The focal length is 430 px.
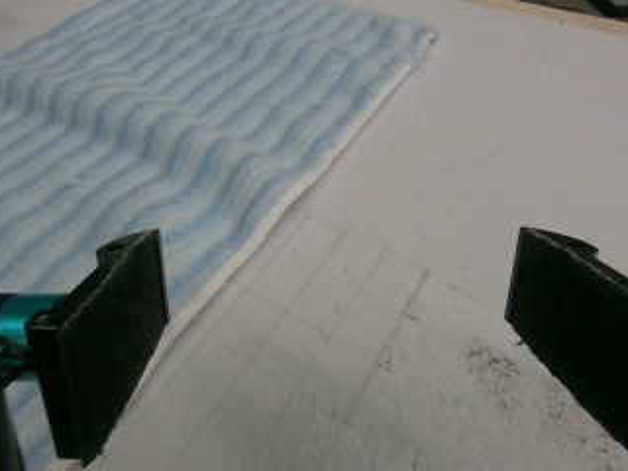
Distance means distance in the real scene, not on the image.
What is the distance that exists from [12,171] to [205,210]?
110mm

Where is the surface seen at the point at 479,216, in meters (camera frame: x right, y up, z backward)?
(0.076, 0.009, -0.199)

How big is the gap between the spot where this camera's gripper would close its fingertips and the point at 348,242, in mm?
78

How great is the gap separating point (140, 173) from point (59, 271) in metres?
0.07

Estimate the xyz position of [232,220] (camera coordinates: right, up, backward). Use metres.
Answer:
(-0.038, 0.007, -0.196)

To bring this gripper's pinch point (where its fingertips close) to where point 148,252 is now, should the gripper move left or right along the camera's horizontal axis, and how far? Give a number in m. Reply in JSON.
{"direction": "left", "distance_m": 0.040}

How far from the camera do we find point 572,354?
0.270 feet

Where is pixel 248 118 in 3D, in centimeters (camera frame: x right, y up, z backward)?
(-3.8, 6.8, -24.6)

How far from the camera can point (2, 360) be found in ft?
0.21

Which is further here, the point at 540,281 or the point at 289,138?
the point at 289,138

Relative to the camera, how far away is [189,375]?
150mm

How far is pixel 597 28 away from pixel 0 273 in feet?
1.32

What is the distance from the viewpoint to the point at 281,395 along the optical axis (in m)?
0.15

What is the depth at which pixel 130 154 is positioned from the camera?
225 millimetres

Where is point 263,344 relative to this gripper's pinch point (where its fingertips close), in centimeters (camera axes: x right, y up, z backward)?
(-2.2, -3.4, -4.5)

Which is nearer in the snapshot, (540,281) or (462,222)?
(540,281)

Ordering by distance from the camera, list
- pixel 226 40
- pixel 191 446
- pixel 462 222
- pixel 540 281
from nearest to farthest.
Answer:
1. pixel 540 281
2. pixel 191 446
3. pixel 462 222
4. pixel 226 40

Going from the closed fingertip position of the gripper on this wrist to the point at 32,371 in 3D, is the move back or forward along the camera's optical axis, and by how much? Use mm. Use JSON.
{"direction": "back", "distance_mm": 48}

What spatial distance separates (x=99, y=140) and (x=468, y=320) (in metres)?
0.21

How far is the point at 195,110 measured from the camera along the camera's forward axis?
0.25 m

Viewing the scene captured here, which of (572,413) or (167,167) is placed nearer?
(572,413)

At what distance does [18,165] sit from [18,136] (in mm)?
27

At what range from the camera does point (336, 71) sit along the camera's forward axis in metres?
0.28

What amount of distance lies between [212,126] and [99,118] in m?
0.07

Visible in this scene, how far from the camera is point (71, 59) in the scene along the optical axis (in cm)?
29.1

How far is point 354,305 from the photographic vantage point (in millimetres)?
169

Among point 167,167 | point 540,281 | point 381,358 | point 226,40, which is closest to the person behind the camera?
point 540,281
